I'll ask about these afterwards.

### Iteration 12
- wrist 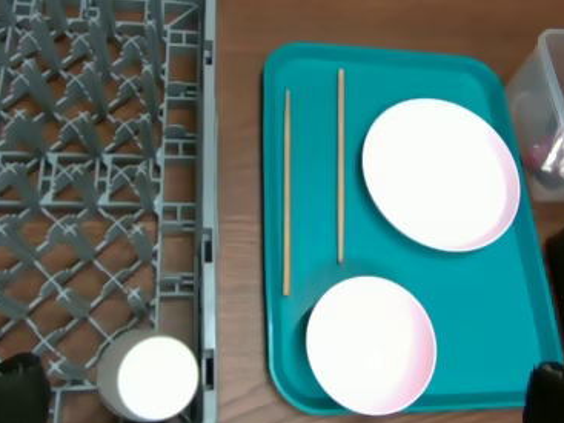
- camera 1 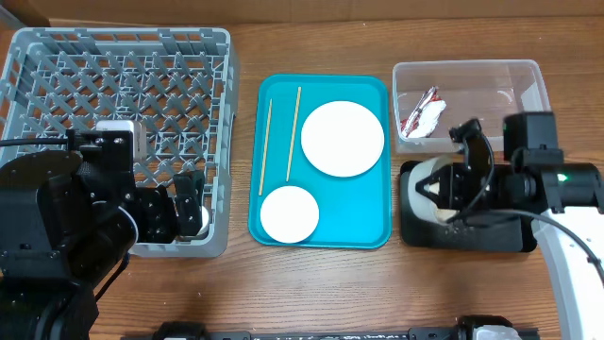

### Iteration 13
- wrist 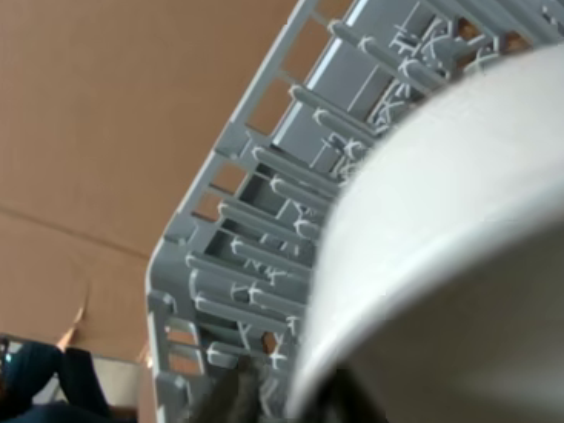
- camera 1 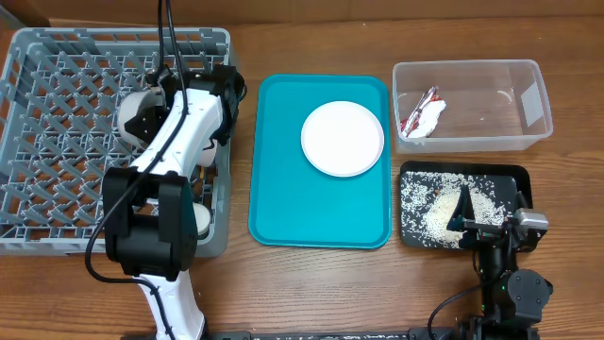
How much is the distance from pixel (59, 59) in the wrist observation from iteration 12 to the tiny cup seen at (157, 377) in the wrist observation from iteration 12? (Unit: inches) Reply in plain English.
Roughly 14.0 inches in a straight line.

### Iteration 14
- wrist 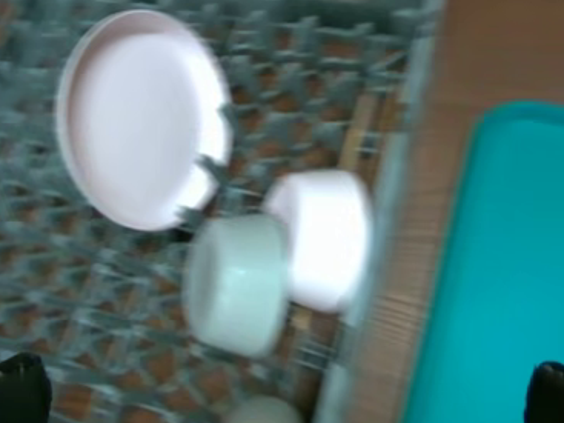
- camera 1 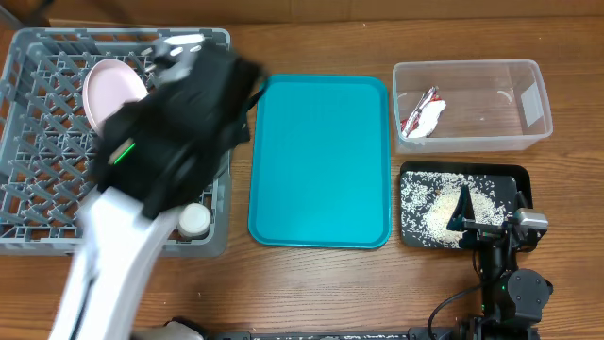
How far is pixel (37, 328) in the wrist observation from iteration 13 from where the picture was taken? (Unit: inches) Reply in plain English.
Approximately 22.8 inches.
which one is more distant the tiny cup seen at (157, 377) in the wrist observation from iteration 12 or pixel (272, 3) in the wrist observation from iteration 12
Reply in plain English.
The farther one is pixel (272, 3) in the wrist observation from iteration 12.
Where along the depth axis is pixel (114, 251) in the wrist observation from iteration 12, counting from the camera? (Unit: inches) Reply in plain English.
Roughly 18.6 inches from the viewpoint.
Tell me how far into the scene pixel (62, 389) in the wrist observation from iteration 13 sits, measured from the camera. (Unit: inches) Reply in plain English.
The camera is 72.0 inches from pixel (62, 389) in the wrist observation from iteration 13.
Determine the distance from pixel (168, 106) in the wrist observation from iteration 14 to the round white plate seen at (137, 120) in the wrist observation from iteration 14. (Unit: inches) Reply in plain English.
1.2 inches or so.
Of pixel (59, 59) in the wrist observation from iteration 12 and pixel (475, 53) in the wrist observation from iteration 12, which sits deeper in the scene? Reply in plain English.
Pixel (475, 53) in the wrist observation from iteration 12 is further.
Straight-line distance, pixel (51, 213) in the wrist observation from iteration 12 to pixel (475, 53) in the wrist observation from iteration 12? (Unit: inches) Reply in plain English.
Roughly 21.6 inches in a straight line.
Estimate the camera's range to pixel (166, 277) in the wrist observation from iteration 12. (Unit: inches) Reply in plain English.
About 18.3 inches.
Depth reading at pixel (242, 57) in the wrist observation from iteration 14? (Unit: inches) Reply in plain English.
Close to 21.8 inches.
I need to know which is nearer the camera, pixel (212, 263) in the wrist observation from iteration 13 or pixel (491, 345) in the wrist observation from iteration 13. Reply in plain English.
Closer: pixel (491, 345) in the wrist observation from iteration 13
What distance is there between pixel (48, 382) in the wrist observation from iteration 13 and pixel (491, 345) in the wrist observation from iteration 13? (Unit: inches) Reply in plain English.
Looks like 78.7 inches.
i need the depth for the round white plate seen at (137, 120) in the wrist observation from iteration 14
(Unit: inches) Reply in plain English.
It's about 17.2 inches away.
